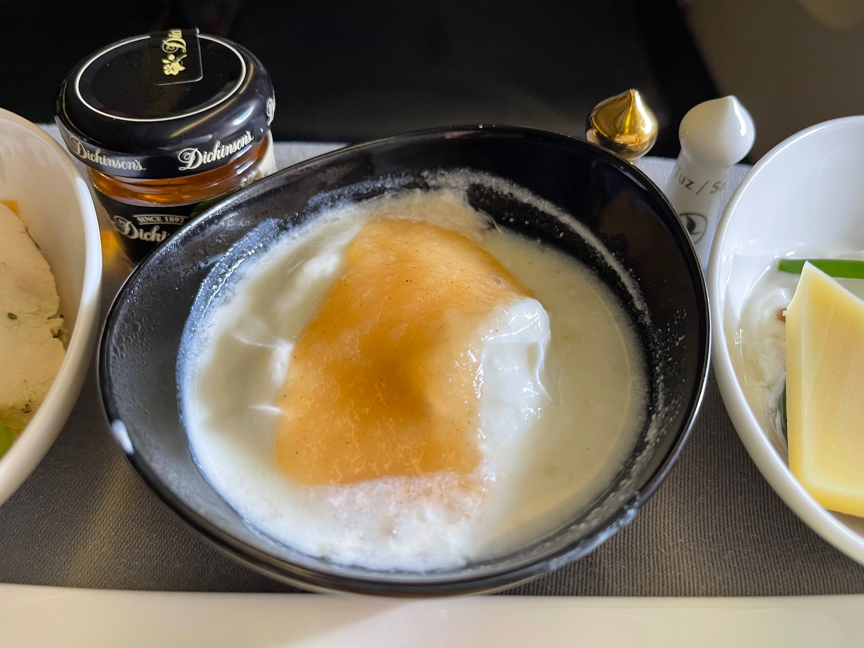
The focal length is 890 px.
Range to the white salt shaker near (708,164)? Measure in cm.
Around 20.6cm.
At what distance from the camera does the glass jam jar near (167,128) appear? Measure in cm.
That's 18.4cm.
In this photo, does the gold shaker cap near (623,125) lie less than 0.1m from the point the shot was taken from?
nope
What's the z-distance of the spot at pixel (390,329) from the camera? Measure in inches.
The camera is 7.3in from the spot at pixel (390,329).
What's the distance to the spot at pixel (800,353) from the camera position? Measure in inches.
The depth is 7.5in.
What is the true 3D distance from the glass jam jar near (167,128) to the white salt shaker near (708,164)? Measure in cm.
12.0cm
